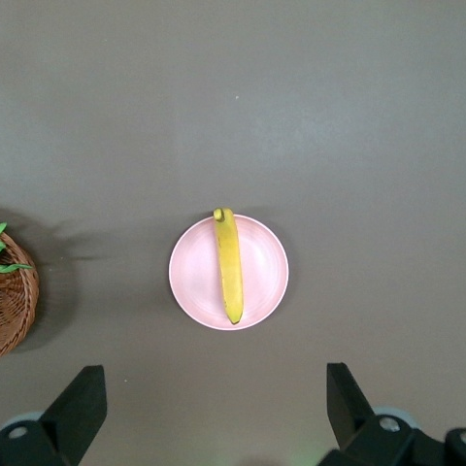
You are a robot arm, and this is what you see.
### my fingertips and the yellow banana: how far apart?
The distance from the fingertips to the yellow banana is 17.2 in.

